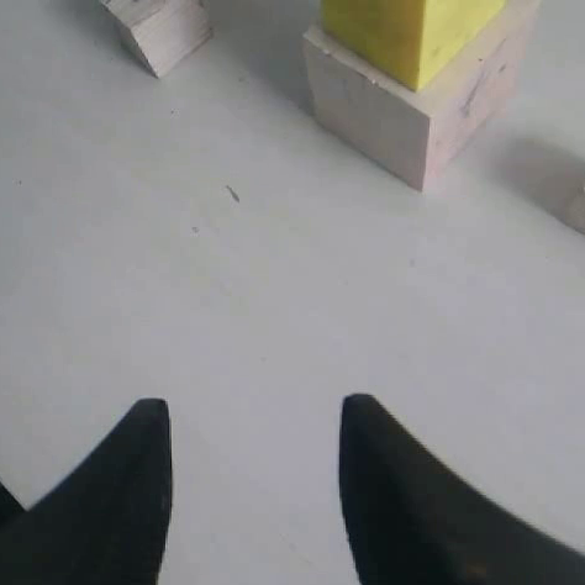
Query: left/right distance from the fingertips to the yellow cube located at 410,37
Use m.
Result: 0.068 m to the right
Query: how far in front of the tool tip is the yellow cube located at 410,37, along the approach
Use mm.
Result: about 171 mm
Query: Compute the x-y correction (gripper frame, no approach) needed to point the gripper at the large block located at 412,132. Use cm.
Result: 8.2 cm to the right; 3.3 cm up
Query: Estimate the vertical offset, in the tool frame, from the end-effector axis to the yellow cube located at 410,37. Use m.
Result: 0.076 m up
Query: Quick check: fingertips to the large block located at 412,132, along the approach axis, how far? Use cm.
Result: about 20.4 cm
